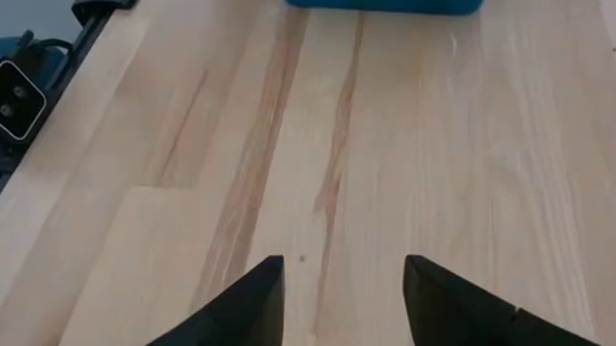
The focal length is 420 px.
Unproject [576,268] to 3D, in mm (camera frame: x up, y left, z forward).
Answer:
(-53, -147, 227)

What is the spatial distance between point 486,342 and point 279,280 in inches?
1.68

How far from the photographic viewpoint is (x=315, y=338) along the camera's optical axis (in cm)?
21.6

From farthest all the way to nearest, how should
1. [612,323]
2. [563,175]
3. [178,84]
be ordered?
[178,84] > [563,175] > [612,323]

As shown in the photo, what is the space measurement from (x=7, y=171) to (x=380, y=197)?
0.856 ft

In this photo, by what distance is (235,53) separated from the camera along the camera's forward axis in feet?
1.143

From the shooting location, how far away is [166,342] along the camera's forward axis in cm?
6.1

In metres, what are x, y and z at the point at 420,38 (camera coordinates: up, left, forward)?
(0.107, -0.089, 0.342)

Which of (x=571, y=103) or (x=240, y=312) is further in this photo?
(x=571, y=103)

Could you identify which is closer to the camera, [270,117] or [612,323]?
[612,323]

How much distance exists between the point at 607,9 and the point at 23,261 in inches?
18.26

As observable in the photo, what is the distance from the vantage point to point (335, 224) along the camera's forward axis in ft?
0.832

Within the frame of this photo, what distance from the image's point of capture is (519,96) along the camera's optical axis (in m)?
0.300

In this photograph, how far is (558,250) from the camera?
0.234m

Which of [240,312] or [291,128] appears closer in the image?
[240,312]

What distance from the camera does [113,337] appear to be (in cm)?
22.4

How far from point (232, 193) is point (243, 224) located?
0.025 m

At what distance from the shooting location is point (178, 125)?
309 mm

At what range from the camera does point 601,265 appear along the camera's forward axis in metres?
0.228

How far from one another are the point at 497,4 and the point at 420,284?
341 mm

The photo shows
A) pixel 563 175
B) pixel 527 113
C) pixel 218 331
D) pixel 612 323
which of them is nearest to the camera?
pixel 218 331

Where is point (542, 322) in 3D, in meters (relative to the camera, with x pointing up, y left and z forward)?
(-0.025, -0.039, 0.068)

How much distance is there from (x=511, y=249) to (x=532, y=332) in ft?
0.628
